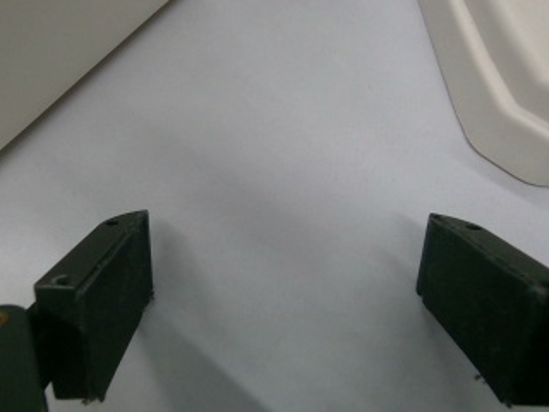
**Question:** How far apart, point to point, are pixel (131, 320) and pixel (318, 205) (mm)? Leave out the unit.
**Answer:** 66

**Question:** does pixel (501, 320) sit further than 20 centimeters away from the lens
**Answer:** No.

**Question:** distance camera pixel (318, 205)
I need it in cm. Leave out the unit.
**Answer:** 11.9

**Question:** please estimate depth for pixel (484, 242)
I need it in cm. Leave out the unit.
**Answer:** 7.7

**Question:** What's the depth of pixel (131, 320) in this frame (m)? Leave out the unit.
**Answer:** 0.077

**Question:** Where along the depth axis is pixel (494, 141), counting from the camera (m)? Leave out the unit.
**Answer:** 0.124

